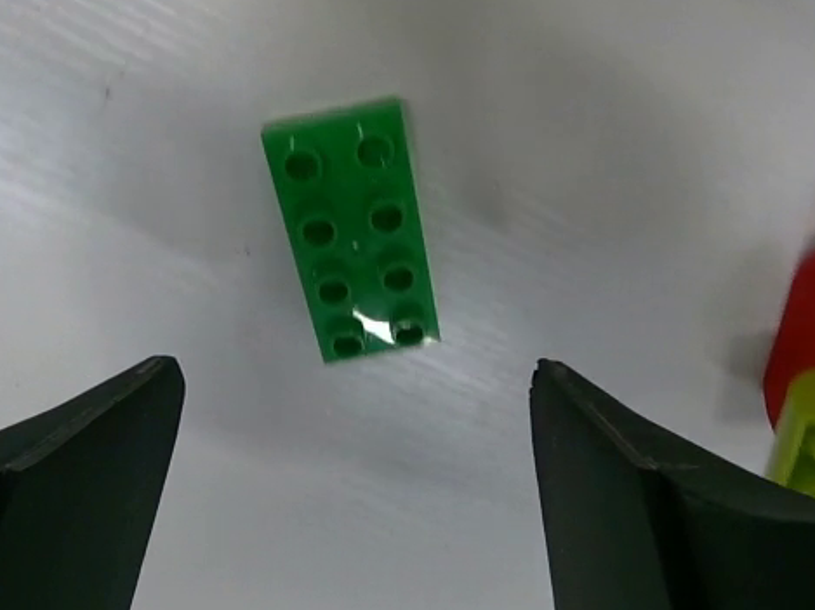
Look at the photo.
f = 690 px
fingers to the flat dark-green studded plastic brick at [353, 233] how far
around 1.4 in
